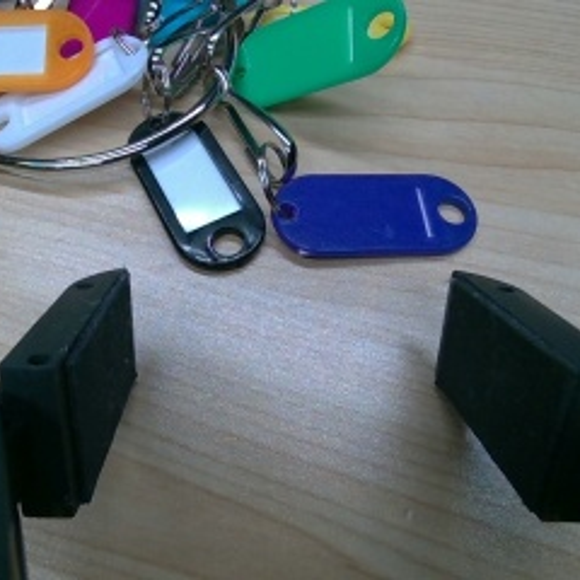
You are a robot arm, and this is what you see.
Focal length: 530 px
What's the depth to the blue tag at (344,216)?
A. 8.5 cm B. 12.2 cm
B
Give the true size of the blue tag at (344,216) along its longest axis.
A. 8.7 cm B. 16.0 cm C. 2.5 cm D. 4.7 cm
D
